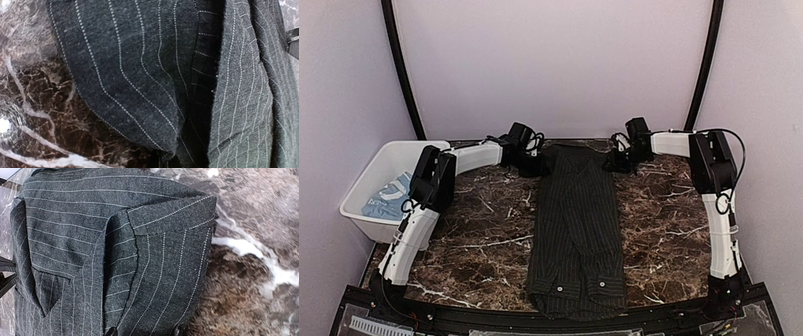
The cloth seen at column 154, row 38 has a depth from the camera of 0.10 metres.
You point straight at the cloth seen at column 154, row 38 after moving 0.01 metres left and 0.06 metres up.
